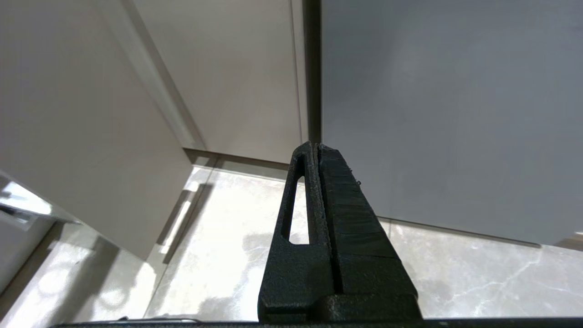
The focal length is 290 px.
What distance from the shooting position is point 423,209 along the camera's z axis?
2.565 ft

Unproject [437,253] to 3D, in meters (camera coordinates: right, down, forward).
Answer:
(0.401, 0.243, 0.815)

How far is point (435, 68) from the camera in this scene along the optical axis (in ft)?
1.423

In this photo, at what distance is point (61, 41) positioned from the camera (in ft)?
1.412

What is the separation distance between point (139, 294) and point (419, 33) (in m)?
0.922

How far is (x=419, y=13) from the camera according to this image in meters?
0.376

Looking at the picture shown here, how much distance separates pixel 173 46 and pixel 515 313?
3.316ft

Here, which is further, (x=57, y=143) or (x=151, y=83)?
(x=151, y=83)

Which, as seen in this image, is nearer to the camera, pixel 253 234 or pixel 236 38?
pixel 236 38

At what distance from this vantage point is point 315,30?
1.741ft

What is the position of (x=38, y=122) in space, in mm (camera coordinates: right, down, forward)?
(-364, -62, 418)

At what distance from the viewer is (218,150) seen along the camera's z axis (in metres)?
0.931

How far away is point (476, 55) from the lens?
0.401 meters

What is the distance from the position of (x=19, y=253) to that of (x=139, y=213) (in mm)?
454

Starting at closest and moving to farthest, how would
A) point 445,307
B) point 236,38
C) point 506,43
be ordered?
1. point 506,43
2. point 236,38
3. point 445,307

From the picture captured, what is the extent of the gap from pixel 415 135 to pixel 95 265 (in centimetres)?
95.2

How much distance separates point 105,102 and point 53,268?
2.232 ft

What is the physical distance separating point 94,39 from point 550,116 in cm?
73.4

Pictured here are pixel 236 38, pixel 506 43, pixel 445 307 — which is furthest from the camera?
pixel 445 307

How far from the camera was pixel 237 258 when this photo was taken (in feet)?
2.782

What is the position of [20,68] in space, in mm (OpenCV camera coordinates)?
(-359, -128, 386)

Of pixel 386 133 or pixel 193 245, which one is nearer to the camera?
pixel 386 133

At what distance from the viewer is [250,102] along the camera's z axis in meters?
0.698
